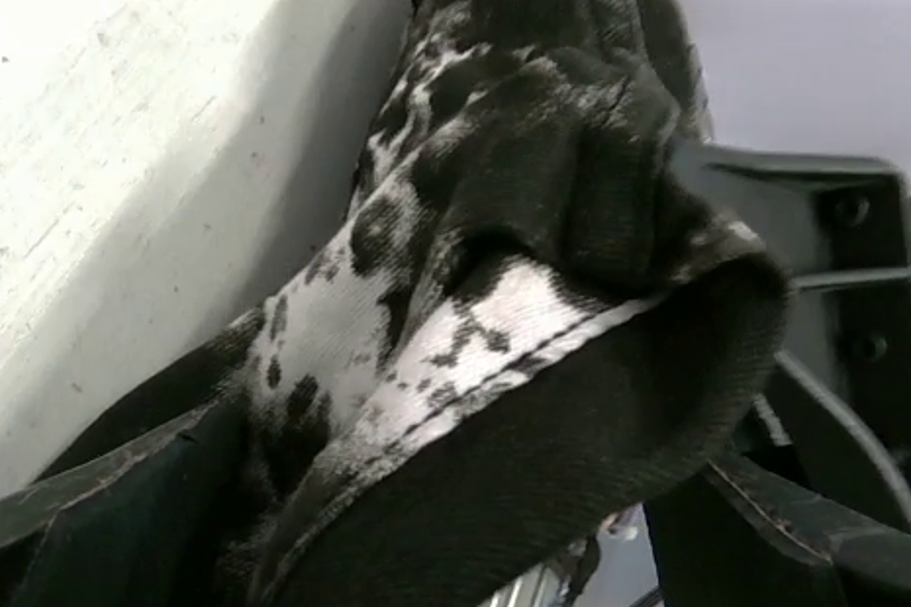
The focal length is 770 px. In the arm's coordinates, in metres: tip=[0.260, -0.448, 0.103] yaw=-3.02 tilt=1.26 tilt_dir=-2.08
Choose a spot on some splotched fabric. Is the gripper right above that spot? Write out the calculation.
Splotched fabric: at (529, 335)
Spot straight below the gripper: (154, 404)
Offset right in the picture ≈ -0.031 m, after correcting for the viewing angle (in raw pixels, the point is right of the landing spot)
Offset up in the picture ≈ 0.018 m
Picture right, in the arm's axes = (cos(yaw), sin(yaw)) = (cos(-3.02), sin(-3.02)) = (-0.993, -0.121)
Picture up, in the arm's axes = (-sin(yaw), cos(yaw)) = (0.121, -0.993)
Move = offset right × picture right + offset up × picture up = -0.031 × (-0.993, -0.121) + 0.018 × (0.121, -0.993) = (0.033, -0.014) m
Goal = tip + move = (0.260, -0.448) + (0.033, -0.014) = (0.293, -0.462) m
Length of the move = √(0.033² + (-0.014)²) = 0.036 m
Lined up (within 0.02 m)? 0.036 ≥ 0.02, so no
